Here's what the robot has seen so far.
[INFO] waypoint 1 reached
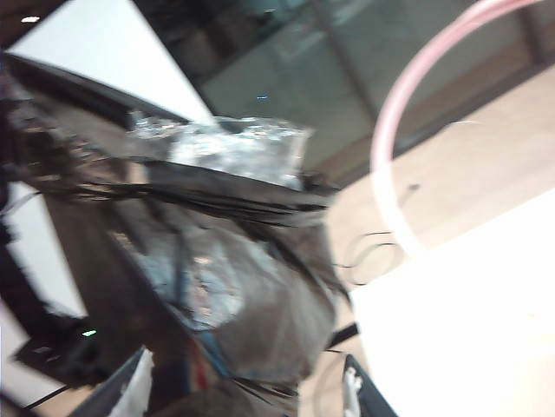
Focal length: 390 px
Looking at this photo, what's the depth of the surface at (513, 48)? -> 8 feet.
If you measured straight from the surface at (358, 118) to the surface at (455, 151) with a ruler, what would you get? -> 2 feet.
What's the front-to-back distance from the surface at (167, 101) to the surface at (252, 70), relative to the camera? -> 6 feet.
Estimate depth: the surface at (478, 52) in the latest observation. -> 9 feet.
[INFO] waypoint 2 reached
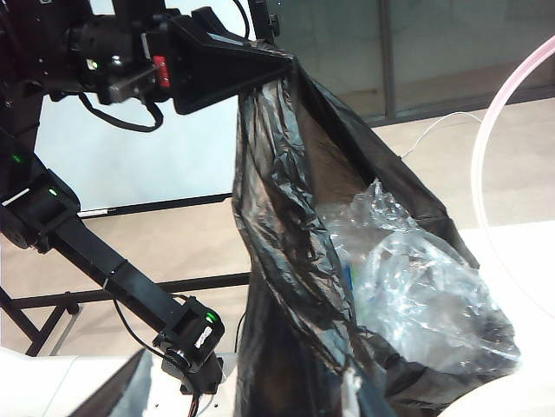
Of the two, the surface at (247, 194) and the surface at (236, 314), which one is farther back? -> The surface at (236, 314).
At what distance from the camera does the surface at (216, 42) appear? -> 1 foot.
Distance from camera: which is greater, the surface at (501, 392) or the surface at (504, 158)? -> The surface at (504, 158).
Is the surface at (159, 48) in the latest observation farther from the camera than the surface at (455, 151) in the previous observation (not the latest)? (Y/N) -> N.
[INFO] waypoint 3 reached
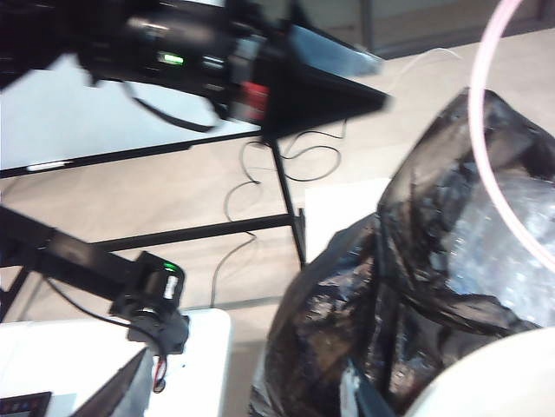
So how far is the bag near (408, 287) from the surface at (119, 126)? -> 3 feet.
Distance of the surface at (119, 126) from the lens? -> 3 feet.
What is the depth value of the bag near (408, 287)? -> 1 foot.
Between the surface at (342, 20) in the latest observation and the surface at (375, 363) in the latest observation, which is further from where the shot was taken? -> The surface at (342, 20) in the latest observation.
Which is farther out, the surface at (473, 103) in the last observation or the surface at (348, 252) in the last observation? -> The surface at (348, 252) in the last observation.
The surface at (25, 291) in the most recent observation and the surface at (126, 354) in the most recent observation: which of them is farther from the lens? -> The surface at (25, 291) in the most recent observation.
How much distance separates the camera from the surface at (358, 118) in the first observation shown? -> 9 feet.
